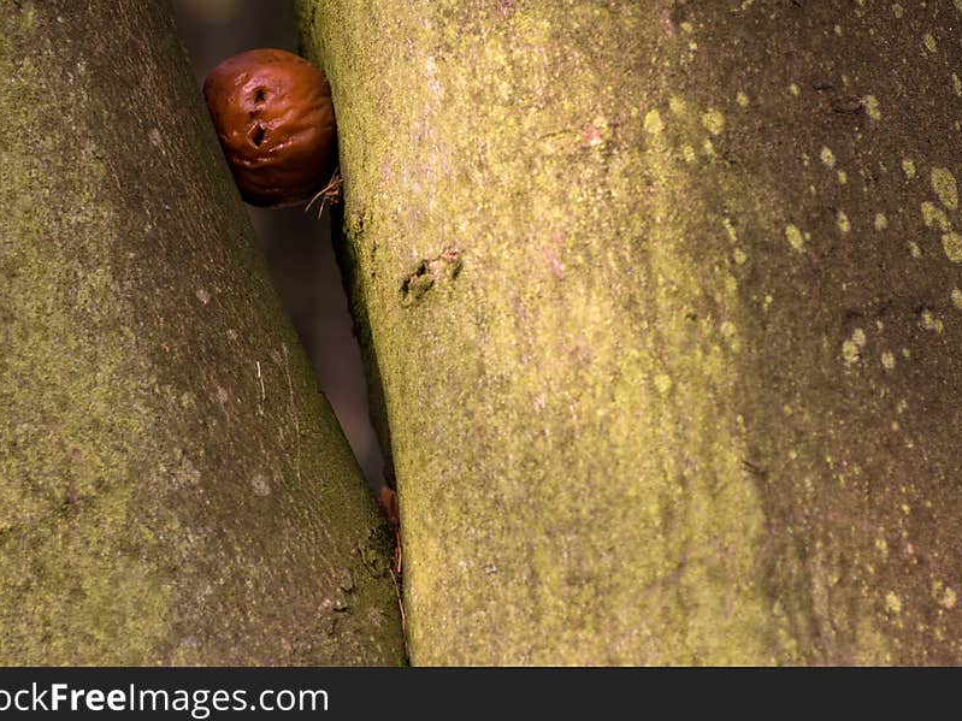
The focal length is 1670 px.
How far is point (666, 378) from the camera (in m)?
0.569
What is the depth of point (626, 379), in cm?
57.0
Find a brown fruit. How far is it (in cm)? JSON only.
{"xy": [273, 125], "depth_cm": 66.9}
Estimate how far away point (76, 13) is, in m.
0.611
